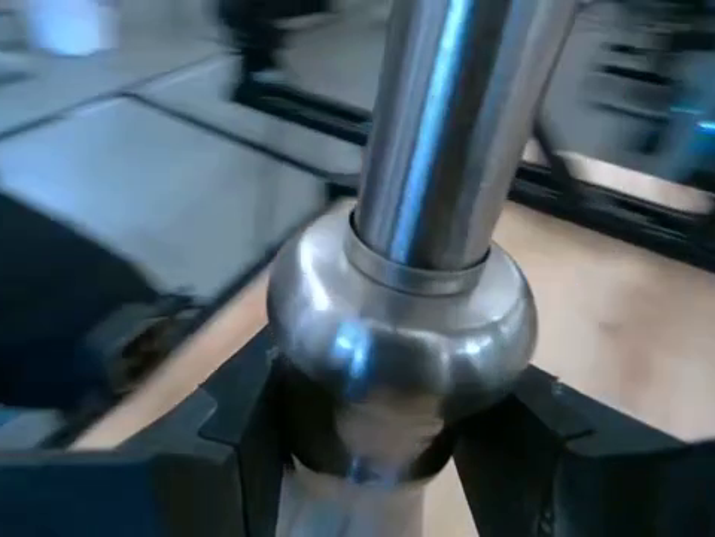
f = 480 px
Looking through the camera, point (641, 272) is about 0.55 m away.
Comparing point (253, 487) and point (577, 325), the more distant object is point (577, 325).
Point (349, 512) sits 0.09 m from the camera.
The real-world distance between point (170, 308) and point (425, 164) is approximately 0.34 m.
